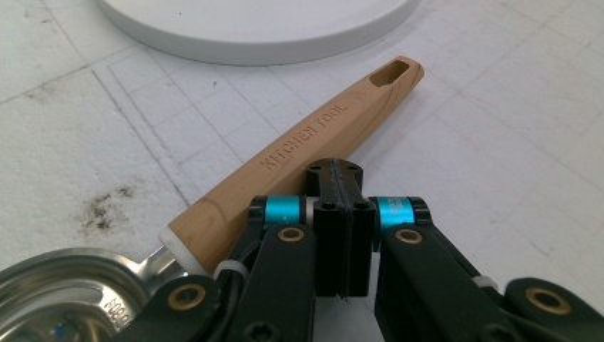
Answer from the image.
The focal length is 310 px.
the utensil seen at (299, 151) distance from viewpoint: 9.2 centimeters
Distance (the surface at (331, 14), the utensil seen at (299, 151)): 9.3 centimeters
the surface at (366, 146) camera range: 12.4 centimeters
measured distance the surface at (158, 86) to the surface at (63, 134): 4.3 centimeters
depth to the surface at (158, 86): 14.0 centimeters
